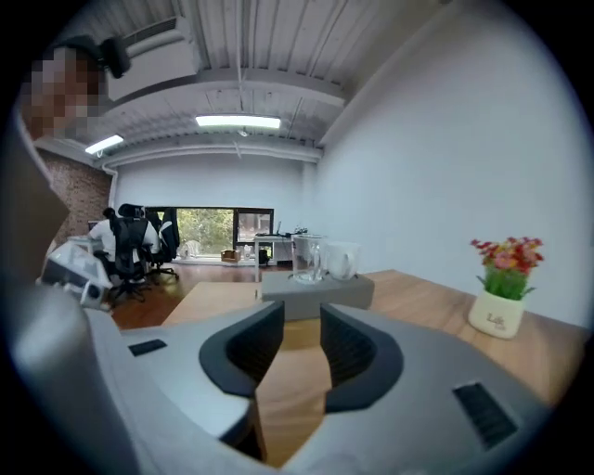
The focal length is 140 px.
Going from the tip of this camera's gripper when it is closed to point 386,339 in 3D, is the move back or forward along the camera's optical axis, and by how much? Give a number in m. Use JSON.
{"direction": "back", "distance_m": 0.055}

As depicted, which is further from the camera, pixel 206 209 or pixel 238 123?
pixel 206 209

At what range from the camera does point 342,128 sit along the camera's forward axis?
74.51 inches

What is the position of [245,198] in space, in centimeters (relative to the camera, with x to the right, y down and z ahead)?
(-128.3, -89.2, 326.7)

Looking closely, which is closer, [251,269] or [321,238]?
[321,238]

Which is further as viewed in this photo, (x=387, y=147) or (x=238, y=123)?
(x=238, y=123)

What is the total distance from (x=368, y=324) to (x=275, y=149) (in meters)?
3.205

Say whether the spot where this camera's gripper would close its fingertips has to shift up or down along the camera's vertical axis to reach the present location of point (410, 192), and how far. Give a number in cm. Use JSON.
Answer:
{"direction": "up", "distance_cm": 40.5}

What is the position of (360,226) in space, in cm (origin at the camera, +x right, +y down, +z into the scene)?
(76.4, -10.1, 160.8)

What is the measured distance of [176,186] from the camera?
2848 mm

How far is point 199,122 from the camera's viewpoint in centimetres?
146.8

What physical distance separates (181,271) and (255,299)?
3.084 meters

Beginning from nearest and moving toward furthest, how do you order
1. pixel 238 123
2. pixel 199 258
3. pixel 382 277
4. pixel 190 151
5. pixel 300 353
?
pixel 300 353, pixel 382 277, pixel 238 123, pixel 190 151, pixel 199 258

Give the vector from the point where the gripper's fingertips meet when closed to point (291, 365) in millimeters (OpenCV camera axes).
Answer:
(-1, 122, 42)

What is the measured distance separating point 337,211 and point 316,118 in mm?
1932

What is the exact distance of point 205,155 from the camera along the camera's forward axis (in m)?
2.913

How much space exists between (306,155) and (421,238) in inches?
106.68

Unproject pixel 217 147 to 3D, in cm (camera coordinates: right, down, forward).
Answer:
(-165.2, -182.5, 237.9)

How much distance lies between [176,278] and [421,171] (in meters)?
3.532

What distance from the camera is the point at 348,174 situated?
1843 millimetres

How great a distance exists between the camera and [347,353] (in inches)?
2.65

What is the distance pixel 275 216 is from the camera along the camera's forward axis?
3.454 metres

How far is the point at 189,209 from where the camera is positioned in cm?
304.5

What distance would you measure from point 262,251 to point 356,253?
3.031 m

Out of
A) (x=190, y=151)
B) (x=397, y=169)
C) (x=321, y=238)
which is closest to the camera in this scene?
(x=321, y=238)

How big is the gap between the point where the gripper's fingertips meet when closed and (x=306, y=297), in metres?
0.152

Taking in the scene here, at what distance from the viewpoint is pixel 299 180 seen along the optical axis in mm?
3437
